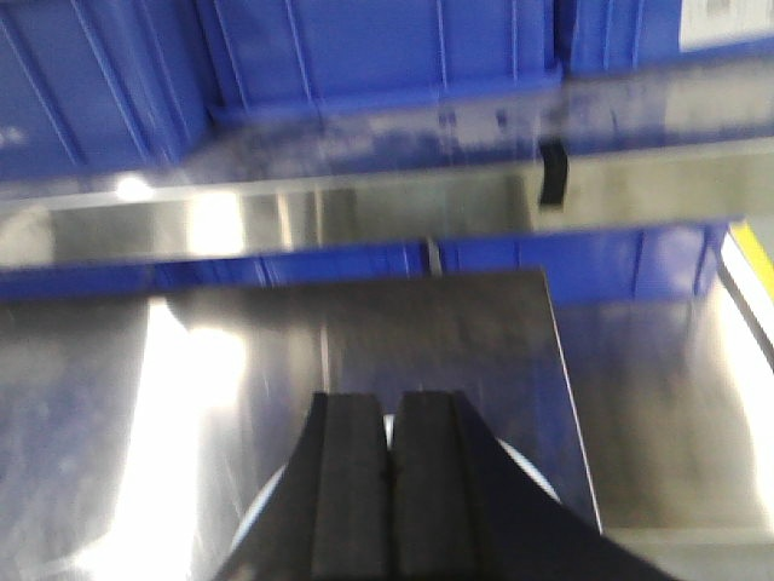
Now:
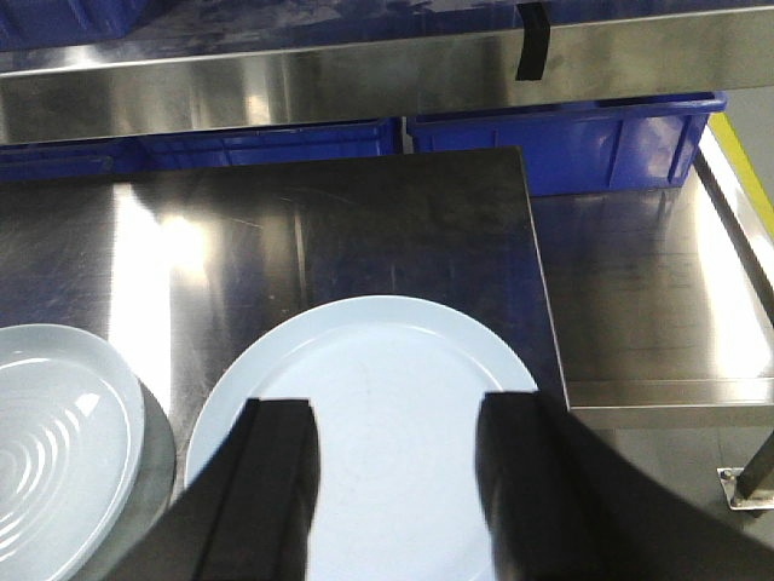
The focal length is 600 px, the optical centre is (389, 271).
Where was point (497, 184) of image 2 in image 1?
[523, 304]
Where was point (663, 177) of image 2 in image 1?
[688, 288]
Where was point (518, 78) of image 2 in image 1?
[540, 206]
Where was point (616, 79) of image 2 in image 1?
[634, 207]
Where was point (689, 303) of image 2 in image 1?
[725, 419]
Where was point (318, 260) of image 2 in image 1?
[348, 378]
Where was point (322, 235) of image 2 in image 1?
[352, 352]
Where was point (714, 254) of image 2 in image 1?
[746, 368]
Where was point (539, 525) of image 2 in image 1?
on the gripper
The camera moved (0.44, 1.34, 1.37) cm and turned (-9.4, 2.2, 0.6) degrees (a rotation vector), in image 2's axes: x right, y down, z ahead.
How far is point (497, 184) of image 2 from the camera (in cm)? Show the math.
Same point in image 1: (523, 304)
Lens distortion: small
With the camera's turn undone = (523, 304) rotated by (9.4, -2.2, -0.6) degrees = (499, 204)
Disparity in y = 204 − 184 = 20 px
Pixels from centre = 204 − 271 = -67 px
Depth = (focal length × move down − pixels from centre × move ahead) / disparity = (600 × 1.34 − (-67) × 1.37) / 20 = (804 − (-91.79)) / 20 = 895.79 / 20 = 44.8 cm
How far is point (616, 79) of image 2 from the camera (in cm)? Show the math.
Same point in image 1: (634, 207)
Lens distortion: small
With the camera's turn undone = (634, 207) rotated by (9.4, -2.2, -0.6) degrees = (614, 104)
Disparity in y = 104 − 79 = 25 px
Pixels from centre = 104 − 271 = -167 px
Depth = (focal length × move down − pixels from centre × move ahead) / disparity = (600 × 1.34 − (-167) × 1.37) / 25 = (804 − (-228.79)) / 25 = 1032.79 / 25 = 41.3 cm
